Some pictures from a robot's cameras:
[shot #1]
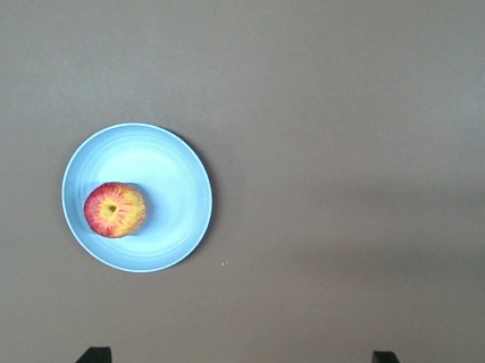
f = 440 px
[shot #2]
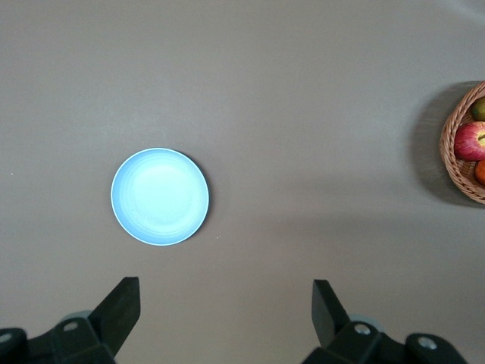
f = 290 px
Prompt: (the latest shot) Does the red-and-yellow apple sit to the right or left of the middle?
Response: right

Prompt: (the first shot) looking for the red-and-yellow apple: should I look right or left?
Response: left

